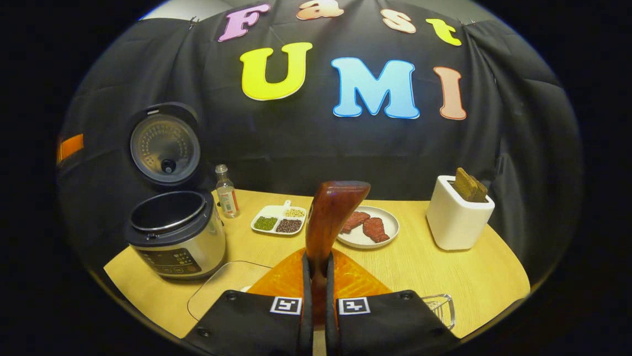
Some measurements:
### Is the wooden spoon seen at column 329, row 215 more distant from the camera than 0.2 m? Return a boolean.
false

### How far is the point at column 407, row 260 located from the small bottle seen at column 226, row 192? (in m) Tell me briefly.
About 0.566 m apart.

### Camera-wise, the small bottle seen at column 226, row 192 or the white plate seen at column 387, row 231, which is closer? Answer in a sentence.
The white plate is closer to the camera.

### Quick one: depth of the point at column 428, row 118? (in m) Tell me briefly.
Maybe 0.635 m.

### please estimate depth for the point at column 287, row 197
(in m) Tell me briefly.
Roughly 0.724 m from the viewpoint.

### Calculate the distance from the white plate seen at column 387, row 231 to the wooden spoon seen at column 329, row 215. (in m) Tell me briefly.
Looks like 0.428 m.

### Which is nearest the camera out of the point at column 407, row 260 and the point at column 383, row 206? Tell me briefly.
Should be the point at column 407, row 260.

